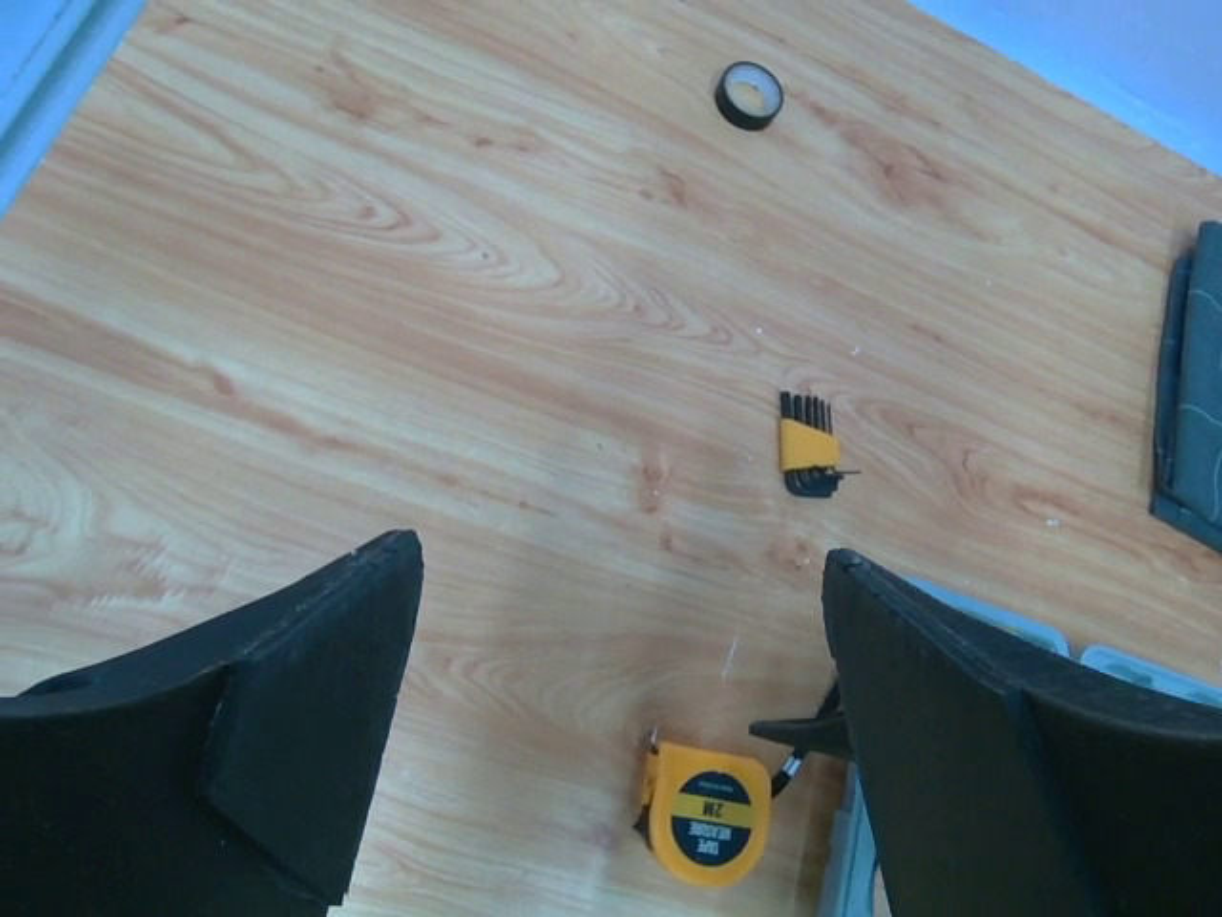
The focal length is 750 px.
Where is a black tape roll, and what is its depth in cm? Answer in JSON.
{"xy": [749, 96], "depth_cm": 46.9}
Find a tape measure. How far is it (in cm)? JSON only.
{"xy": [707, 801], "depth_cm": 33.6}
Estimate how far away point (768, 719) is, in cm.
37.5
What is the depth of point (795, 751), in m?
0.373
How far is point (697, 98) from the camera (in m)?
0.462
